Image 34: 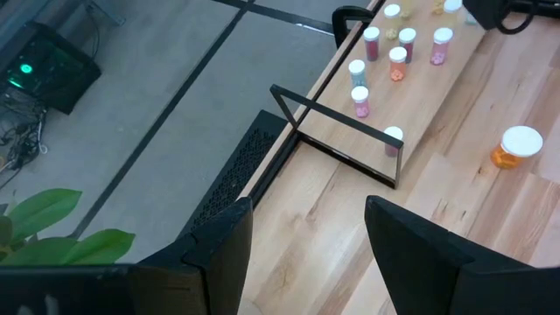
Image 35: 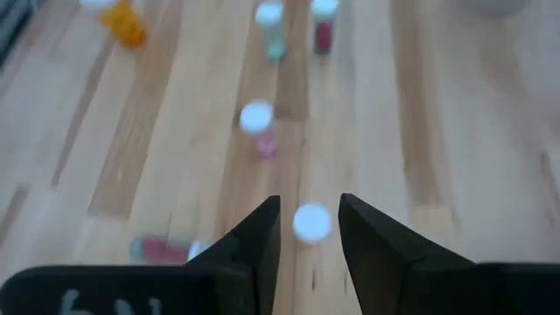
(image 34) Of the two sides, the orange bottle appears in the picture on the right.
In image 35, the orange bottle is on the left.
